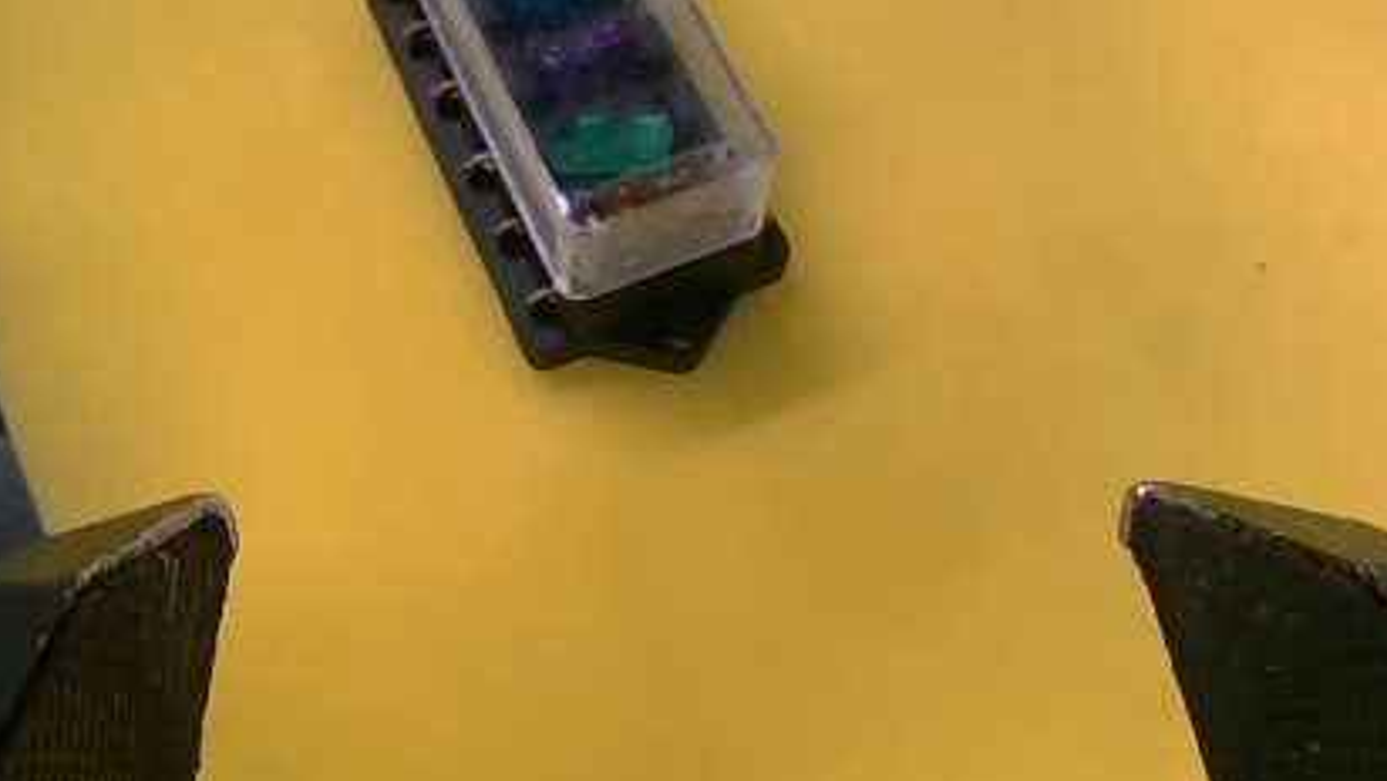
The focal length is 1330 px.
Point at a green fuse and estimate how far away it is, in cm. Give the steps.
Location: (607, 146)
Edge pixels: (560, 144), (671, 144)
Apparent size = 671 - 560 = 111 px
Real size: about 1.8 cm
Depth = focal length * real size / apparent size = 1330 * 1.8 / 111 = 21.6 cm
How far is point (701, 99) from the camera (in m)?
0.220
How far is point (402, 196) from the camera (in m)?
0.252
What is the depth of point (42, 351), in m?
0.243
